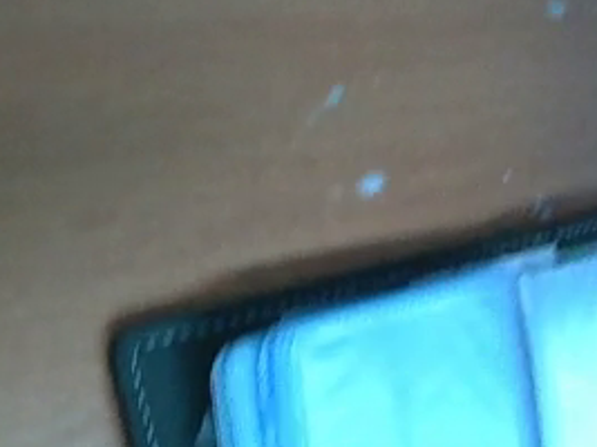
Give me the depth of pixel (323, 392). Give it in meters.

0.148 metres

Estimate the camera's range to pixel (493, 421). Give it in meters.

0.171 metres

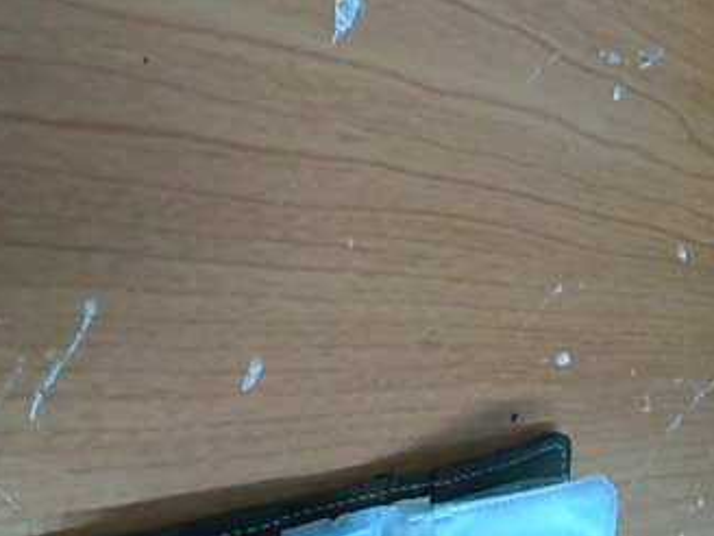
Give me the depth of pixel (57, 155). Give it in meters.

0.124 metres

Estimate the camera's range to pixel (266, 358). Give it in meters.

0.155 metres

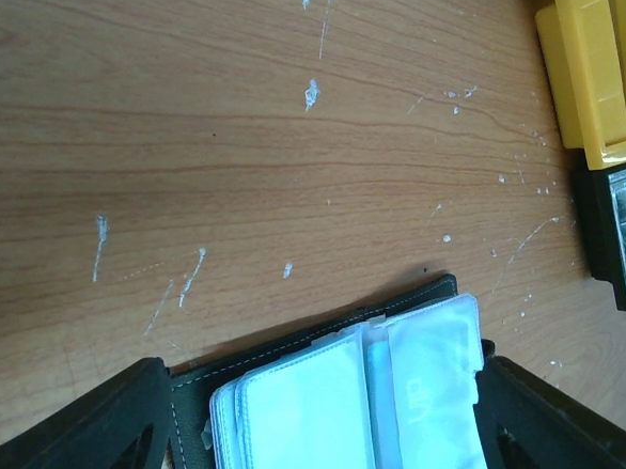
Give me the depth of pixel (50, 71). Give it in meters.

0.114 metres

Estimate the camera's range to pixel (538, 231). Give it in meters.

0.292 metres

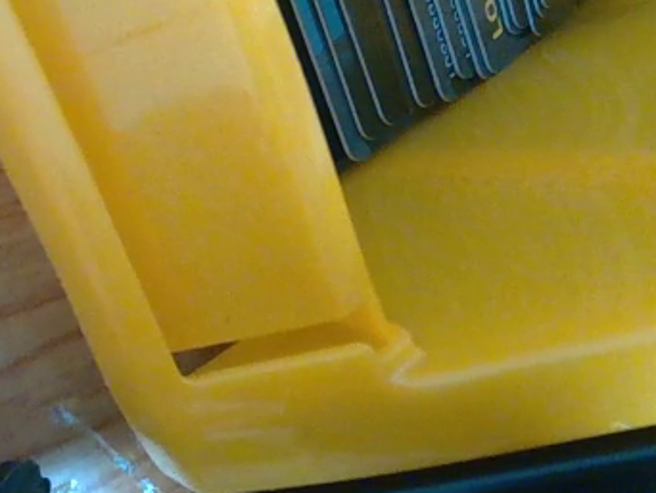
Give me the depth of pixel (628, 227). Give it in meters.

0.075 metres

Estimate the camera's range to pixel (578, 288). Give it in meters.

0.069 metres

